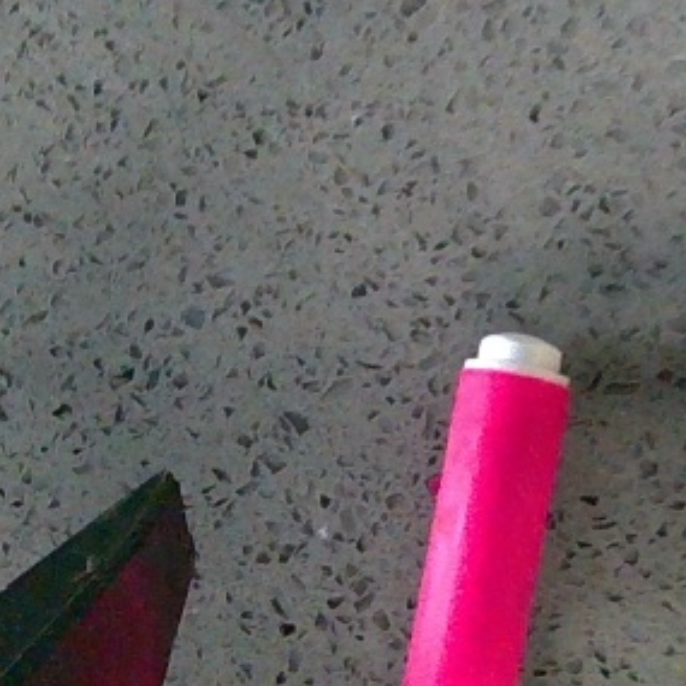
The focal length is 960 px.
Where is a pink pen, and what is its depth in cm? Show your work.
Position in the image: (516, 400)
Endpoints: (419, 591), (531, 611)
Apparent size = sqrt((531 - 419)^2 + (611 - 591)^2) = 114 px
Real size: about 1.4 cm
Depth = focal length * real size / apparent size = 960 * 1.4 / 114 = 11.8 cm
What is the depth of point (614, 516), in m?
0.131
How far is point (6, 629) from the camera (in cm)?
7.4
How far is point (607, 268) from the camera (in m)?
0.138
